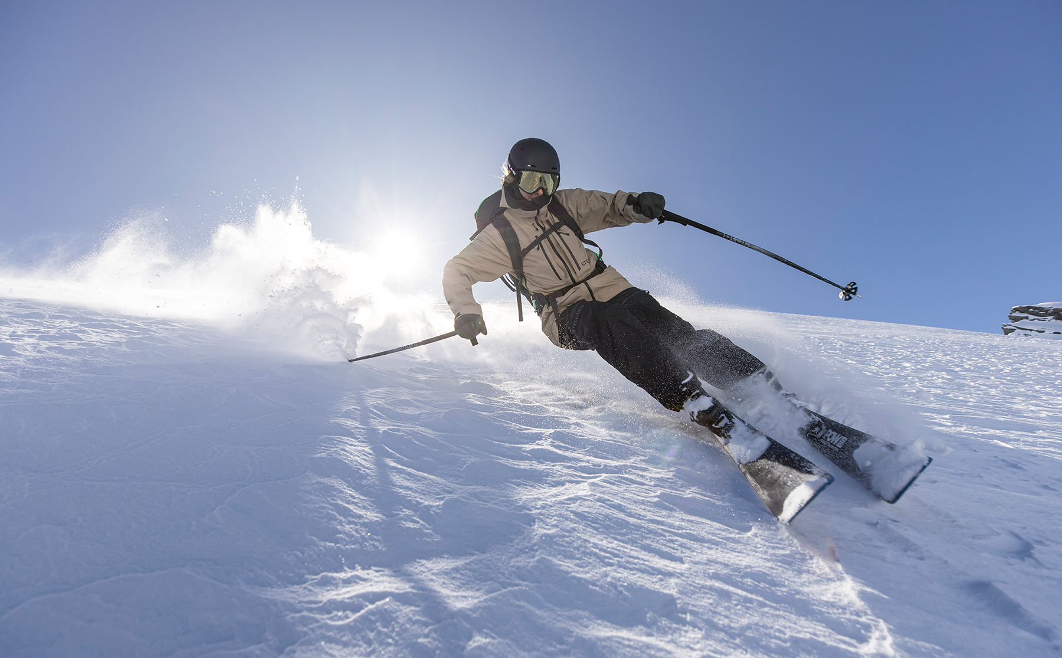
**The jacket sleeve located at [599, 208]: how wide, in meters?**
Best guess: 0.21m.

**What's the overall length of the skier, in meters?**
close to 1.66m

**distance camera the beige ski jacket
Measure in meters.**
Around 2.30m.

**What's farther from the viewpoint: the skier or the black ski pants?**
I'd go with the skier.

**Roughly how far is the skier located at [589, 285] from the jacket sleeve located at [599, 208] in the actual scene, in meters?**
roughly 0.51m

